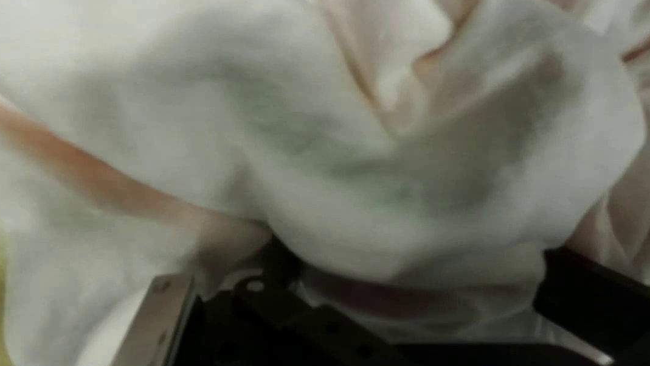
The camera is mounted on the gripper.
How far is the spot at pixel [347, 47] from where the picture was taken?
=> Roughly 0.15 meters
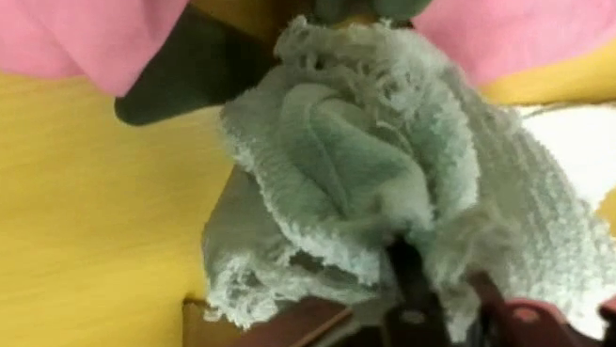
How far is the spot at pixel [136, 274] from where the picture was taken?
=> Roughly 0.39 meters
